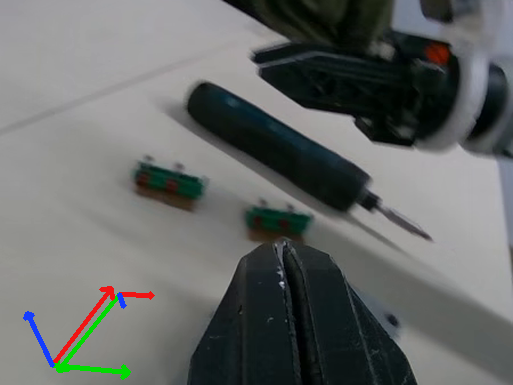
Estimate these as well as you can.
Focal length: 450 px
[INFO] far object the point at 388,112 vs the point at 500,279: the point at 500,279
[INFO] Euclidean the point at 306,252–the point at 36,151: 25.4 centimetres
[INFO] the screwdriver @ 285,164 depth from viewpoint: 37.3 centimetres
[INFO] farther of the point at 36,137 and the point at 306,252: the point at 36,137
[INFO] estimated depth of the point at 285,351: 6.1 centimetres
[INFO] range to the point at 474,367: 30.3 centimetres
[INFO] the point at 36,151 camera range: 28.4 centimetres
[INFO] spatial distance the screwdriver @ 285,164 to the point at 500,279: 22.9 centimetres
